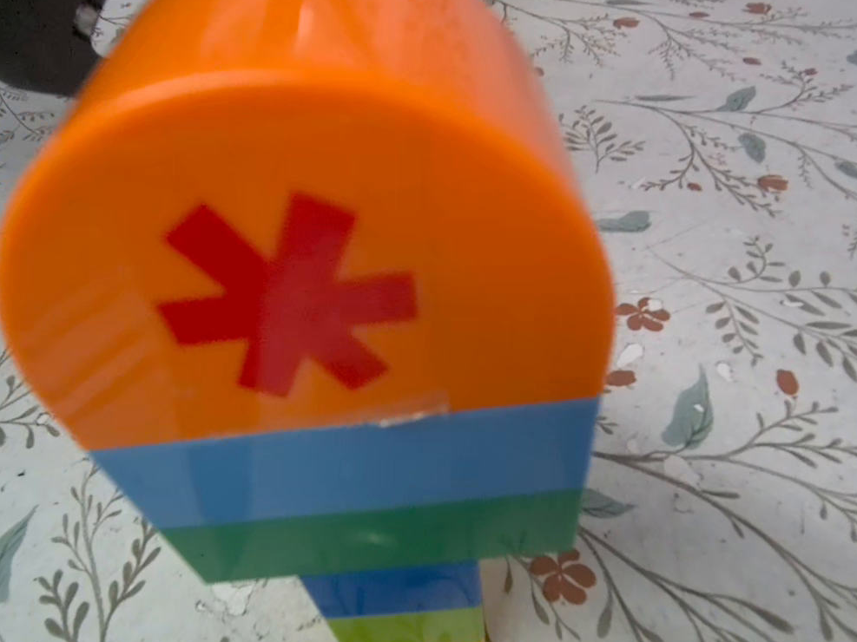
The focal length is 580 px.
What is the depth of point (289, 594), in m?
0.159
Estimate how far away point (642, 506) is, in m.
0.163
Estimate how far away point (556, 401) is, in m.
0.066
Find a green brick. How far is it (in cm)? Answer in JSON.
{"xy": [524, 525], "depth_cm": 8.6}
